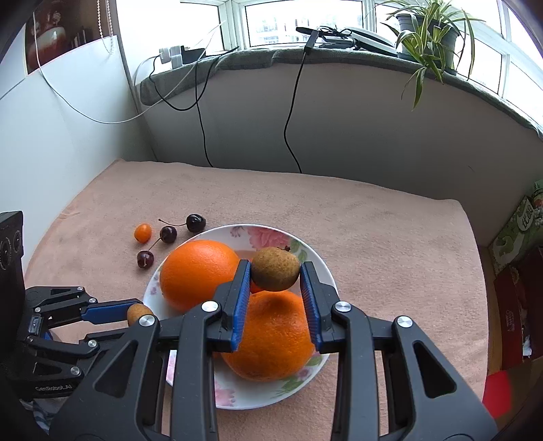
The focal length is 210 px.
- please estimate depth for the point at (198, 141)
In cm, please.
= 51.1
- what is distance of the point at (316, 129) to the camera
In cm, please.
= 39.2
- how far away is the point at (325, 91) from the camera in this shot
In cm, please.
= 33.5
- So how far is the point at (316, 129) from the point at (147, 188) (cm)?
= 35.5
